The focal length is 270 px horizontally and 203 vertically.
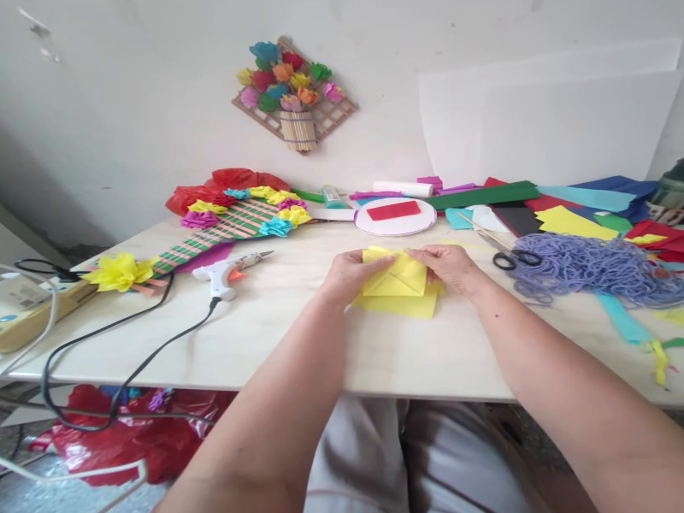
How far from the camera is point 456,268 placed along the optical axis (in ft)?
1.039

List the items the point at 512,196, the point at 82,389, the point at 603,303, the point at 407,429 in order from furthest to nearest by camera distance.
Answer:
the point at 82,389 > the point at 512,196 > the point at 407,429 > the point at 603,303

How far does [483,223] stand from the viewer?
0.523 meters

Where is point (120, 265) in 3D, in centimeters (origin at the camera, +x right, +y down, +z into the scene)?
(-32.7, 1.7, 46.6)

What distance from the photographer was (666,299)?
289 millimetres

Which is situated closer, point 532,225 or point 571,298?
point 571,298

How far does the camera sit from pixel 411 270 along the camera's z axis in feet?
1.158

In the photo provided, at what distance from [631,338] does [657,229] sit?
34.0 centimetres

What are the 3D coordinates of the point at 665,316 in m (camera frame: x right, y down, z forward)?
(0.408, 0.102, 0.281)

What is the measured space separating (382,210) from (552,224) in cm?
35.4

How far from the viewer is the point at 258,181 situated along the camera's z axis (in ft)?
2.482

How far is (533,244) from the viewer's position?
1.394 ft

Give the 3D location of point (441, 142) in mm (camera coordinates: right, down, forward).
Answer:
(248, -380, 625)

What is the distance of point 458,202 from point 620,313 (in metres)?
0.425

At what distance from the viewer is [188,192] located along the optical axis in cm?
72.1

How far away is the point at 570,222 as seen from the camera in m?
0.464

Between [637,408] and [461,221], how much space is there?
452mm

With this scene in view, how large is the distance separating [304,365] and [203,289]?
10.76 inches

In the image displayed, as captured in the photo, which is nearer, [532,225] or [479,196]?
[532,225]

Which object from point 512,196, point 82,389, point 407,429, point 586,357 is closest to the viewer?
point 586,357

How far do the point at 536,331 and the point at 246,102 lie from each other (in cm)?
84.2

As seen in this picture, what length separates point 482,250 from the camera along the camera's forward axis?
0.454 metres

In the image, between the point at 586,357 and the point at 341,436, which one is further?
the point at 341,436
